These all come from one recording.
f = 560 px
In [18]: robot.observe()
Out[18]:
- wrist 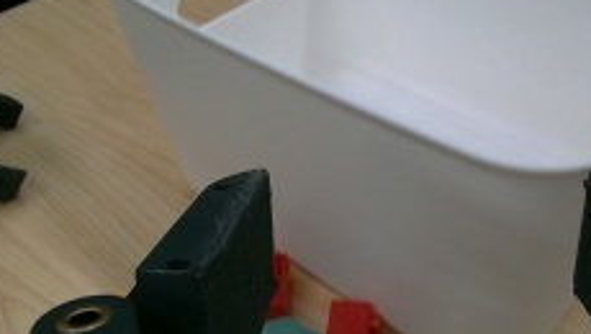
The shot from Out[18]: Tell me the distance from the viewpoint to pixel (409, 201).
Approximately 18.9 cm.
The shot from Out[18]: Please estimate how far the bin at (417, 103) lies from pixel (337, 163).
They're about 20.7 cm apart.
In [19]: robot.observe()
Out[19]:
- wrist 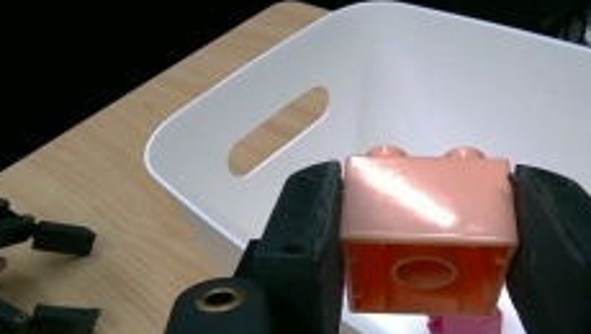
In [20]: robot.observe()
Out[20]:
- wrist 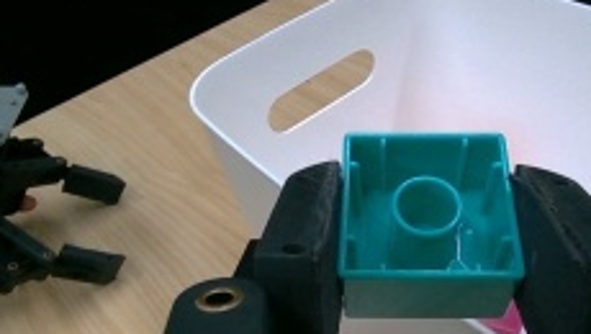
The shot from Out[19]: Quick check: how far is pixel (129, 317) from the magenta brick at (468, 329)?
Around 23.6 cm, point to point.
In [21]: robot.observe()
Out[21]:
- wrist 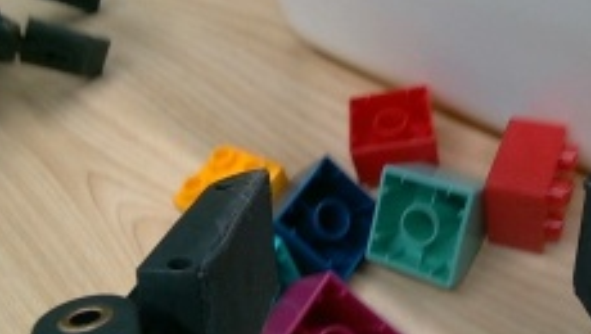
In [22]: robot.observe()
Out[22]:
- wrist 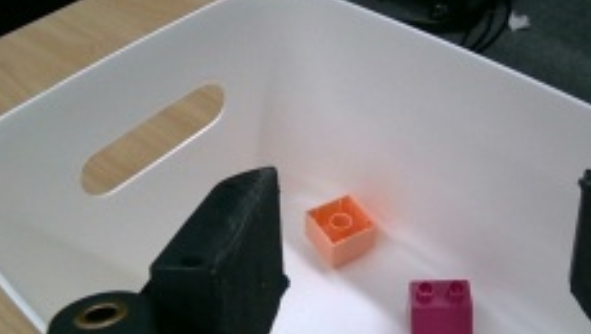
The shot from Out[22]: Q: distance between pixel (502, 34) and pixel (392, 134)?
I'd say 150.6 cm.
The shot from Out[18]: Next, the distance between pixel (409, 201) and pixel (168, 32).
Estimated: 12.4 cm.
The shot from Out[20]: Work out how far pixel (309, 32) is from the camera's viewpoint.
Roughly 31.9 cm.
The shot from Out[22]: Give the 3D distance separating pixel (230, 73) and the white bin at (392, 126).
Approximately 8.7 cm.
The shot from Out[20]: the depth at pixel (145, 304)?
Somewhere near 37.9 cm.
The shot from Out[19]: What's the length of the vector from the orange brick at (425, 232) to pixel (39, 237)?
Roughly 40.7 cm.
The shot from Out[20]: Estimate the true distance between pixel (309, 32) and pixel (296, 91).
approx 20.6 cm
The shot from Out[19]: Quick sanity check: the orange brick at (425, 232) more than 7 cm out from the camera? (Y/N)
Y
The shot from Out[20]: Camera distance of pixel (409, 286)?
I'd estimate 9.3 cm.
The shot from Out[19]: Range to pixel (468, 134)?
That's 35.0 cm.
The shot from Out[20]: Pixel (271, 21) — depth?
Estimated at 64.3 cm.
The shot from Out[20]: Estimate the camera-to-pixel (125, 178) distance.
48.3 cm.
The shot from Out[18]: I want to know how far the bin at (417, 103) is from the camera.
It's 39.6 cm away.
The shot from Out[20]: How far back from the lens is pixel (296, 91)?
Approximately 52.5 cm.
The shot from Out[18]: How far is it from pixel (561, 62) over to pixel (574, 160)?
I get 6.4 cm.
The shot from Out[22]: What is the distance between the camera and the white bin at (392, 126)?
Estimated at 28.8 cm.
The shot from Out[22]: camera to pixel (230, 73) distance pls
29.6 cm from the camera.
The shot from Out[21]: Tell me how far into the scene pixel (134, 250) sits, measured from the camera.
Approximately 23.3 cm.
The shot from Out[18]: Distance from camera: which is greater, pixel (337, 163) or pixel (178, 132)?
Pixel (178, 132), I'd say.
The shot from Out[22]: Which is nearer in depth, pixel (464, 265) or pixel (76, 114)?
Going with pixel (76, 114).
